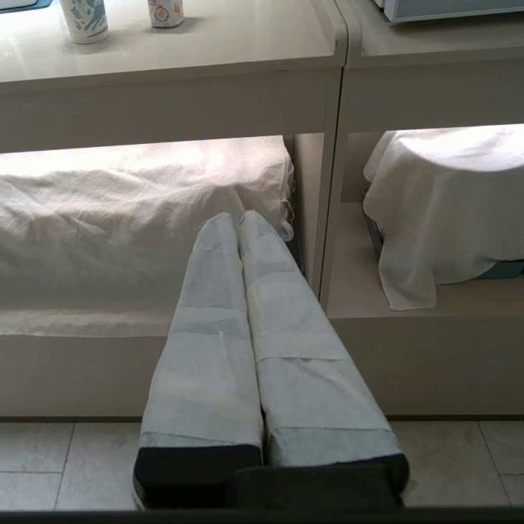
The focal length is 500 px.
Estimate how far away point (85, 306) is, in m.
0.988
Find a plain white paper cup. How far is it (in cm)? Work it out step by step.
Position in the image: (87, 27)
Opposite edges: (63, 10), (104, 5)
Apparent size = sqrt((104 - 63)^2 + (10 - 5)^2) = 41 px
True size ≈ 5.4 cm
Distance from the camera = focal length * true size / apparent size = 500 * 5.4 / 41 = 65.9 cm
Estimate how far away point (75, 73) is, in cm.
61.0
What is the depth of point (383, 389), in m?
1.080
